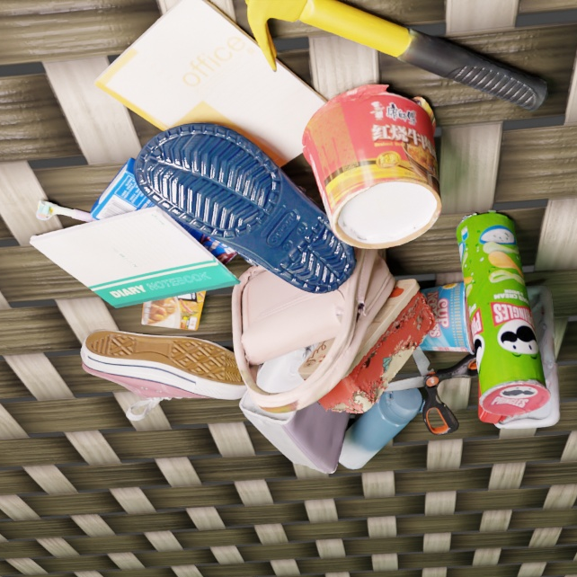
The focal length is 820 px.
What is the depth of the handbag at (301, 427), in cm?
118.7
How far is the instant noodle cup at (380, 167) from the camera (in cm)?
81.7
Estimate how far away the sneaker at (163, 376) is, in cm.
116.0
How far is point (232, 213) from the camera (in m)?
0.82
